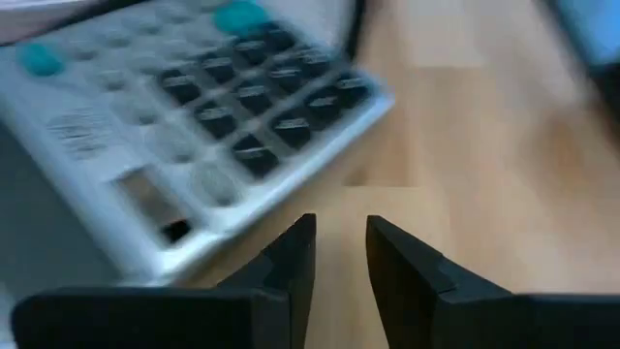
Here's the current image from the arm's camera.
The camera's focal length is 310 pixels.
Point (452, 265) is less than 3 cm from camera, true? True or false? False.
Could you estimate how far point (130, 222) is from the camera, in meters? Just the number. 0.093
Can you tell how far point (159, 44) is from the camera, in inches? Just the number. 5.1
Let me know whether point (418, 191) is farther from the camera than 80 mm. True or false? True.
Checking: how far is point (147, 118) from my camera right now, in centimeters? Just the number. 11.1
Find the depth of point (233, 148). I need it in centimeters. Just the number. 11.1
